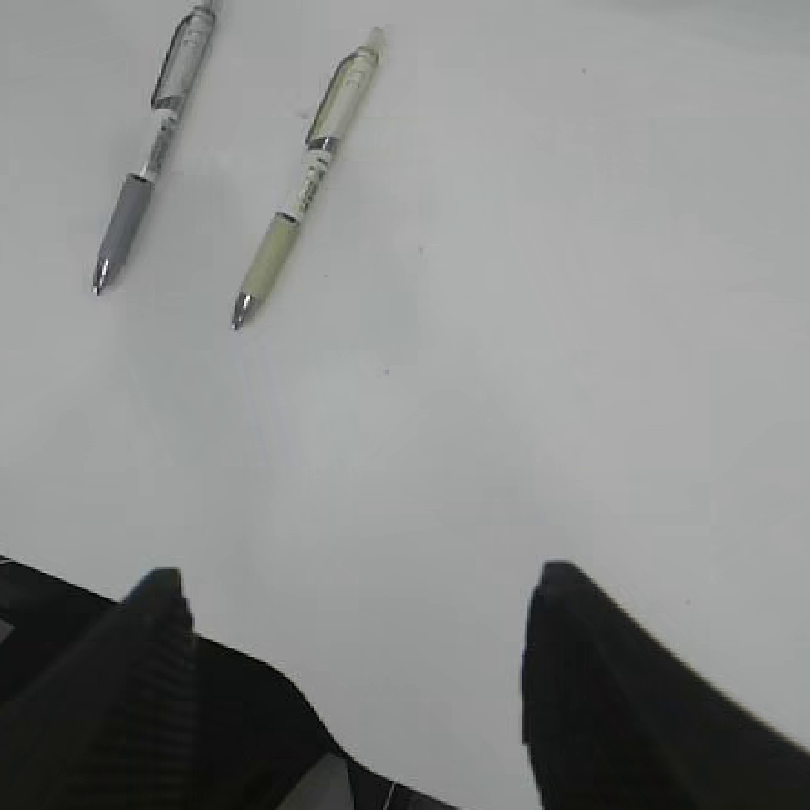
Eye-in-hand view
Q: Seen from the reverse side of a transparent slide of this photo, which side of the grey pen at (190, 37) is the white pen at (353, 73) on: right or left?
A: Left
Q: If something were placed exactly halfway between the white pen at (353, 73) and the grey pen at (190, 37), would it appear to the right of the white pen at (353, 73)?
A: No
